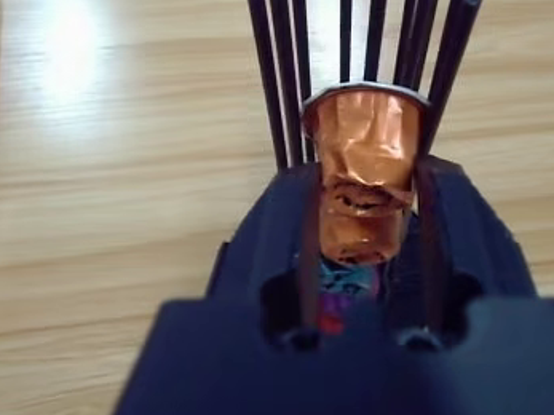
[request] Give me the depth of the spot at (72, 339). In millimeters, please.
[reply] 266 millimeters
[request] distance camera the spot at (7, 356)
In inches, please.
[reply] 10.4 inches
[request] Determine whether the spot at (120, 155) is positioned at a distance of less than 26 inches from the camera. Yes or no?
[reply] yes
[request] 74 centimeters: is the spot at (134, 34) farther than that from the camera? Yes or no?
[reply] no
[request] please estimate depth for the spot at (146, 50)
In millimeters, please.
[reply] 367 millimeters
